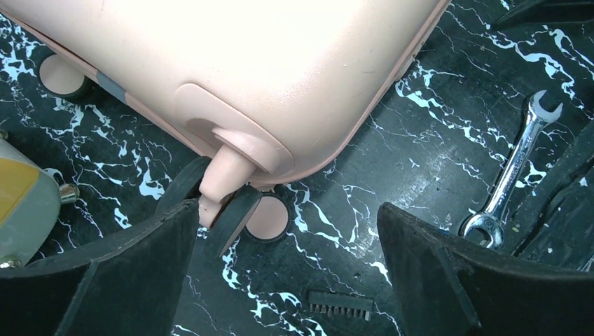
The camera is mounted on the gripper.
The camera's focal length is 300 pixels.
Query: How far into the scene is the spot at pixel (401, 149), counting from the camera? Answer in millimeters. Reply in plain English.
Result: Relative to the camera, the spot at pixel (401, 149) sits at a depth of 381 millimeters.
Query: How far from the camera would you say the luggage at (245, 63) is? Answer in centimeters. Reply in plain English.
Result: Relative to the camera, the luggage at (245, 63) sits at a depth of 16.0 centimeters.
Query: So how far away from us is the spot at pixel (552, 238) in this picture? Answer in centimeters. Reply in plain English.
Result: In this image, the depth of the spot at pixel (552, 238) is roughly 36.7 centimeters.
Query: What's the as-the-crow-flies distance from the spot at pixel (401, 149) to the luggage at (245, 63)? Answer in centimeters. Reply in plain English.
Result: The direct distance between the spot at pixel (401, 149) and the luggage at (245, 63) works out to 27.7 centimeters.
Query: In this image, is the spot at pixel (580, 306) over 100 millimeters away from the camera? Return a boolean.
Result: false
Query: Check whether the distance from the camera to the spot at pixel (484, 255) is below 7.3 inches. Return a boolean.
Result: true
